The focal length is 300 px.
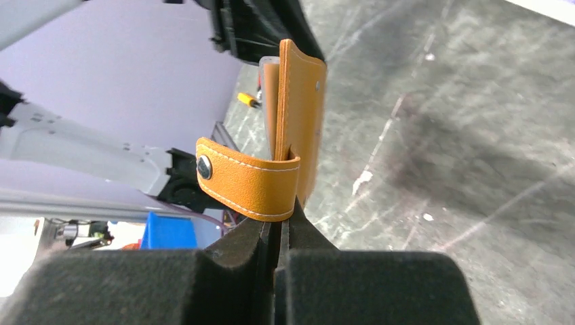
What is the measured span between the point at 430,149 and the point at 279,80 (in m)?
0.191

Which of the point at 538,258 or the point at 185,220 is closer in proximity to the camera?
the point at 538,258

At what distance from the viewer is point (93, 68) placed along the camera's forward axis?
0.618 meters

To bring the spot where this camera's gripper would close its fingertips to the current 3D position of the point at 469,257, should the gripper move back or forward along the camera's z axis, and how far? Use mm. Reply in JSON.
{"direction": "forward", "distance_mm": 58}

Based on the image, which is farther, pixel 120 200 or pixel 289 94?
pixel 120 200

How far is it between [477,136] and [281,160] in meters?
0.181

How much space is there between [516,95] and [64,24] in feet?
2.412

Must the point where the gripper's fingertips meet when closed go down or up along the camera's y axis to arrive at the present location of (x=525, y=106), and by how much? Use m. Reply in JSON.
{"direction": "up", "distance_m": 0.055}

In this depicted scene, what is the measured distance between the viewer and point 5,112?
345mm

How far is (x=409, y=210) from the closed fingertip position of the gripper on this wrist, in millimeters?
152

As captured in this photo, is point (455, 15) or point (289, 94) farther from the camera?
point (455, 15)

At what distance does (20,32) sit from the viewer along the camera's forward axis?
0.288 meters

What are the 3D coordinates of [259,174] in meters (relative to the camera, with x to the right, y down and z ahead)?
(-0.011, 0.004, 0.097)

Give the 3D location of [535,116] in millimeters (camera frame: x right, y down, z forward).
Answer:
(158, -29, 189)

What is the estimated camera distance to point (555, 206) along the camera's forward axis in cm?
17.3

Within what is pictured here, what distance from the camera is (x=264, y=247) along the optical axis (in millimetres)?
81

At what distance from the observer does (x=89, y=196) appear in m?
0.719

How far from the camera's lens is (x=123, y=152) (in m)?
0.418

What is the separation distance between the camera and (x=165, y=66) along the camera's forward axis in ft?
2.204

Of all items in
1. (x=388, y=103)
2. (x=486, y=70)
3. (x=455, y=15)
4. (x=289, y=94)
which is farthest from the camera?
(x=388, y=103)

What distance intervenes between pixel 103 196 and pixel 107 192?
13 millimetres

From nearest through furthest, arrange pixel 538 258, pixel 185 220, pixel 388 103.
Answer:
pixel 538 258, pixel 388 103, pixel 185 220

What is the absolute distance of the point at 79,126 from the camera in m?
0.396

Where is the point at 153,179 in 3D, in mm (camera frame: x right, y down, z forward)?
(-210, 28, 442)

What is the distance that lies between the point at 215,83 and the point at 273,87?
0.680m

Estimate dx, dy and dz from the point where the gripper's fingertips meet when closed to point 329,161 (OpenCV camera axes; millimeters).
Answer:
(50, -18, 211)

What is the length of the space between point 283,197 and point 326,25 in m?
0.386
